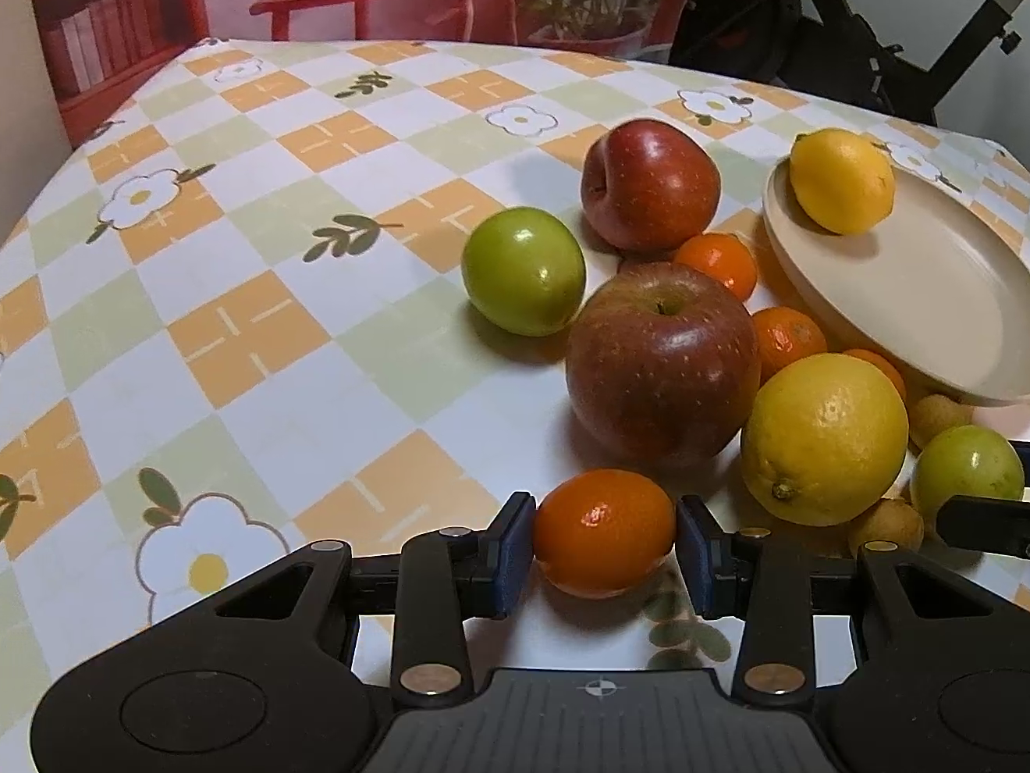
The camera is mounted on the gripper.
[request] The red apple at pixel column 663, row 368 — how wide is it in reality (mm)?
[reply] 60
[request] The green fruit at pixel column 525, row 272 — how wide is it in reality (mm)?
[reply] 45
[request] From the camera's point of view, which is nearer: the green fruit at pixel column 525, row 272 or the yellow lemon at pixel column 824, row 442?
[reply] yellow lemon
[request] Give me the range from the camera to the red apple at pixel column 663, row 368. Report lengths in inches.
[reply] 6.4
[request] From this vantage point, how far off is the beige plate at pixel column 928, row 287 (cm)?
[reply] 29.8
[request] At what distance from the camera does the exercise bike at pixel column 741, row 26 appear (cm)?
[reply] 118.7
